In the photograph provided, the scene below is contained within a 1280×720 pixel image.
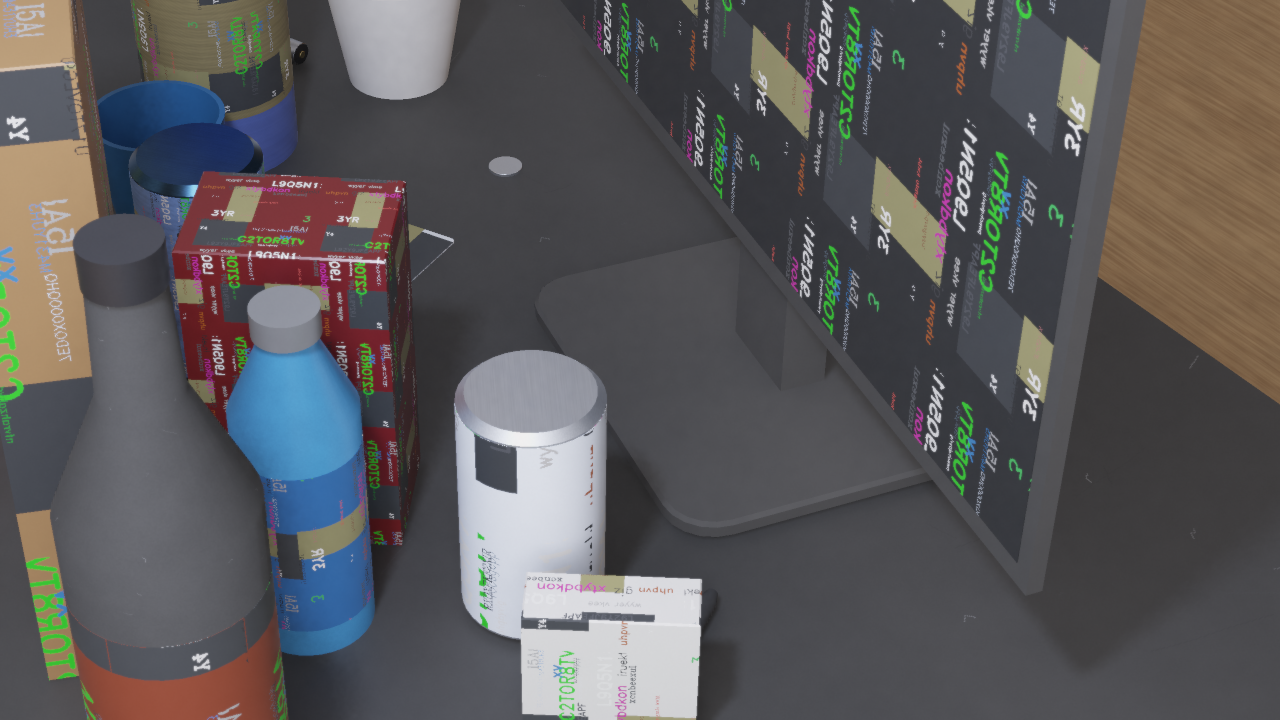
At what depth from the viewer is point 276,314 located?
3.036 feet

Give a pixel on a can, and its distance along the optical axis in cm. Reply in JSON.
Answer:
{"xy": [528, 478], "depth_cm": 95.9}

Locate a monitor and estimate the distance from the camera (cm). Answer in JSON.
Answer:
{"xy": [868, 235], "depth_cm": 99.4}

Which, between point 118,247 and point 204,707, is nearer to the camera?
point 118,247

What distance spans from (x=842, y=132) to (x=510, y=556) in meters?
0.24

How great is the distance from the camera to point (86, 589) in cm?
79.7

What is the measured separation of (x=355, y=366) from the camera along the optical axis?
100.7 cm

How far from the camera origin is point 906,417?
1.00 meters

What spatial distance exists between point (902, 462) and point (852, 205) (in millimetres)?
167

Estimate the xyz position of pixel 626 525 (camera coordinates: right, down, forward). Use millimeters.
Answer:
(-7, 80, 1087)

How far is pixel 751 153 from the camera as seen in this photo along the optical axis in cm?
109.5

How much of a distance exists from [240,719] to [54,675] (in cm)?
18.8

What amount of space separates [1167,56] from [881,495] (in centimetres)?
191.8

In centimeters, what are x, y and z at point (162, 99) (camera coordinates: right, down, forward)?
(-26.8, -14.6, 126.5)

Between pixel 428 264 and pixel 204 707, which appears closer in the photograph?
pixel 204 707

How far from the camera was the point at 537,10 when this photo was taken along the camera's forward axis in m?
1.49

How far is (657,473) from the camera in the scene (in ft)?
3.62

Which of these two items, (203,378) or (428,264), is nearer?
(203,378)

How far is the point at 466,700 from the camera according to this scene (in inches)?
39.11
